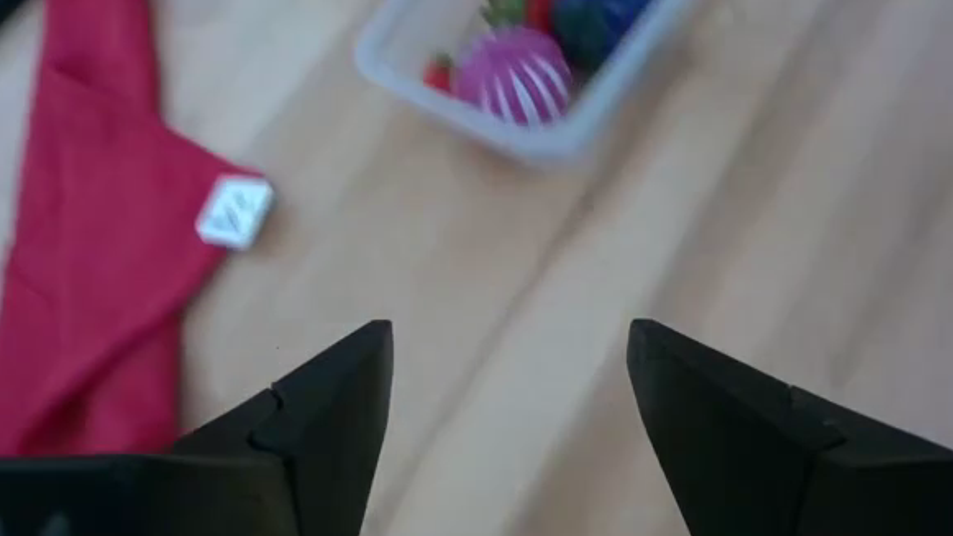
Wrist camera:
> If this shot were displayed mirrored, like a selfie preview, is the strawberry seen at (438,71) on the left or right of the small white tag seen at (238,204)?
(A) right
(B) left
(B)
> If the small white tag seen at (238,204) and the strawberry seen at (438,71) swapped places, which one would move rightward in the picture, the strawberry seen at (438,71) or the small white tag seen at (238,204)?
(A) the small white tag
(B) the strawberry
(A)
> In an upside-down mirrored copy of this picture, flipped only top to bottom, which half holds the part of the red cloth seen at (110,261): left or right?
(A) left
(B) right
(A)
> After a vertical flip of this frame, where would the red cloth seen at (110,261) appear: left or right?
(A) left
(B) right
(A)
> Using top-left origin pixel coordinates, which of the strawberry seen at (438,71) or the small white tag seen at (238,204) has the minimum vertical coordinate?
(A) the strawberry
(B) the small white tag
(A)
